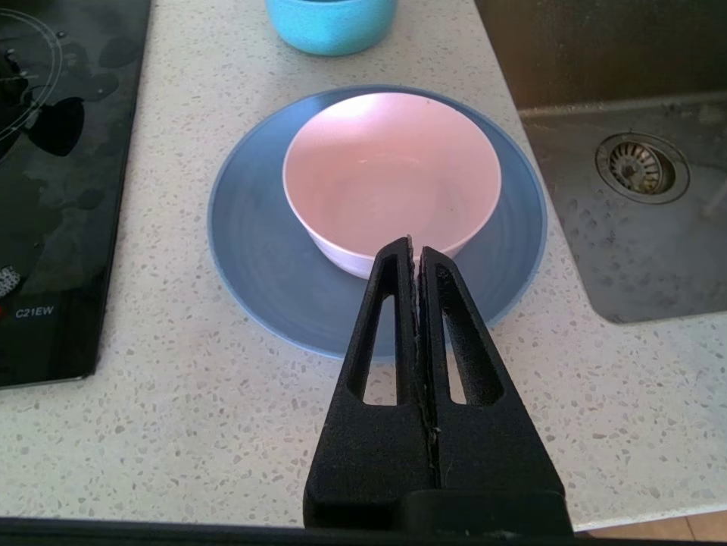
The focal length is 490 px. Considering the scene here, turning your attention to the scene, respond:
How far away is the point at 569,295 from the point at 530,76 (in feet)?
1.43

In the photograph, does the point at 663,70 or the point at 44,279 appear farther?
the point at 663,70

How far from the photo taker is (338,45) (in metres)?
0.39

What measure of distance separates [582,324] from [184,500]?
235 millimetres

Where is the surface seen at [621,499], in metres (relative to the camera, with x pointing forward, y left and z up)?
(0.238, -0.127, -0.111)

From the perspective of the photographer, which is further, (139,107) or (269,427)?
(139,107)

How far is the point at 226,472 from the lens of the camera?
0.25 metres

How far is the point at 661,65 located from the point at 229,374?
26.51 inches

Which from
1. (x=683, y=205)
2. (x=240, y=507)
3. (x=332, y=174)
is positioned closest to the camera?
(x=240, y=507)

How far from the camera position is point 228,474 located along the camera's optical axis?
24.6 cm

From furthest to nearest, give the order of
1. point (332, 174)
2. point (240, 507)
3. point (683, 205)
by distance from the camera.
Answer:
point (683, 205)
point (332, 174)
point (240, 507)

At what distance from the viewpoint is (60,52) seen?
15.48 inches

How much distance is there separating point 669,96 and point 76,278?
75.2 centimetres

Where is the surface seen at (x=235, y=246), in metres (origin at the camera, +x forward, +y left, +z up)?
(0.285, 0.074, 0.016)

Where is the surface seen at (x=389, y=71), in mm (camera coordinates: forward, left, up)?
(392, -21, 160)

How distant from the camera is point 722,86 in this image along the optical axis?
0.68m

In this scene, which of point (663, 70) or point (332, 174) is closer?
point (332, 174)

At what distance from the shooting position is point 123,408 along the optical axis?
0.858 ft

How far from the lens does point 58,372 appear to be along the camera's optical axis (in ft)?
0.87

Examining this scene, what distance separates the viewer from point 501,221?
0.29m

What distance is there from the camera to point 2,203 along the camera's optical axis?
0.32 meters

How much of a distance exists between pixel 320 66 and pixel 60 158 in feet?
0.67

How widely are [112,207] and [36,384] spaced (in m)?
0.12
